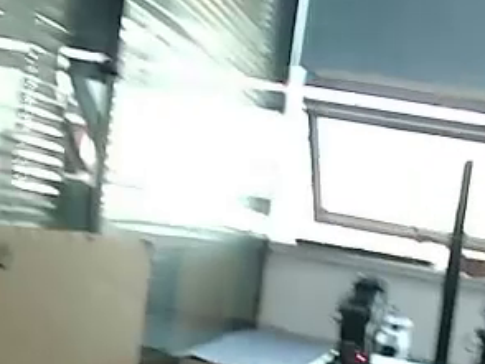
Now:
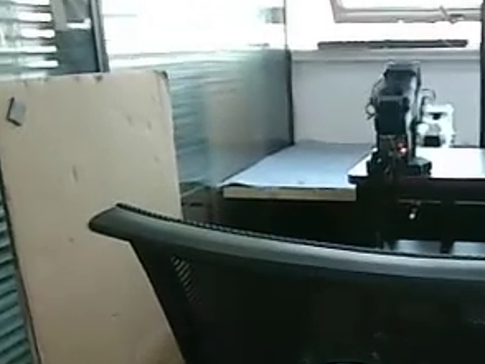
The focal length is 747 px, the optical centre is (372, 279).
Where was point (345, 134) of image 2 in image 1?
[306, 326]
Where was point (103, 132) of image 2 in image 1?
[80, 288]
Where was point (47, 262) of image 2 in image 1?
out of view
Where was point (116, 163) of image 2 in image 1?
[84, 319]
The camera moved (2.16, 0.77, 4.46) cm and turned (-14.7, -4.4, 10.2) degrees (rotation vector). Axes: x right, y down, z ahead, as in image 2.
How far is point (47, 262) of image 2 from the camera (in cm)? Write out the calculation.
In image 1: out of view, so can't triangulate
Depth by eye ≈ 92.2 cm
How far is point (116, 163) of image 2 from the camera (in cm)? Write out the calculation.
In image 1: (84, 319)
Lens distortion: small
With the camera's turn undone = (84, 319) rotated by (14.7, 4.4, -10.2) degrees = (140, 173)
Parallax in x = 140 − 116 = 24 px
Pixels from centre = 140 − 372 = -232 px
Depth = (focal length × move right − pixels from centre × move ahead) / parallax = (747 × 2.16 − (-232) × 4.46) / 24 = (1613.52 − (-1034.72)) / 24 = 2648.24 / 24 = 110.3 cm
